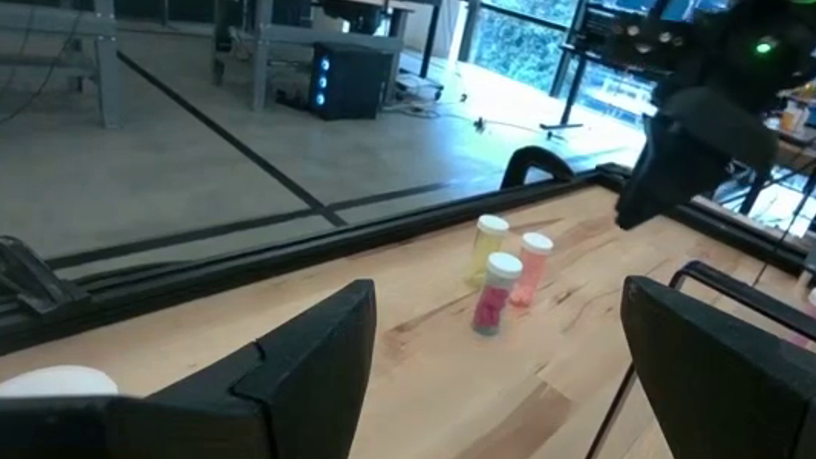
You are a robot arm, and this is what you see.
**Sideways, where's the small medicine bottle at (538,247) compared to the fingertips (mm)? Leave out the unit. Count left as positive.**
-59

**Which way must you shift to be aligned with the cap at (504,263): left or right?**
right

**How much does the wrist need to advance for the fingertips to be even with the small medicine bottle at (538,247) (mm)? Leave out the unit.**
280

**Along the approach vector, what's the offset from the TCP to the cap at (504,263) (mm)? Leave out the unit.**
236

